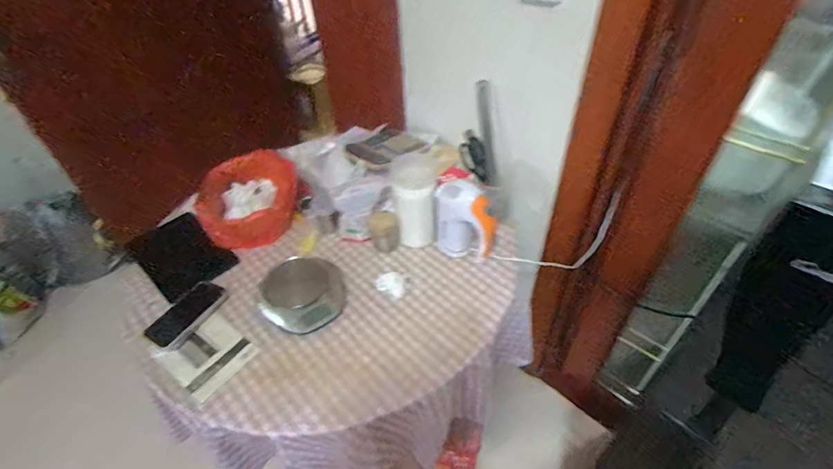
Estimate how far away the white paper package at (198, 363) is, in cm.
81.1
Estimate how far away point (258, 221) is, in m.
0.968
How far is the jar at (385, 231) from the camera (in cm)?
96.6
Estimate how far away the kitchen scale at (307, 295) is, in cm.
89.3
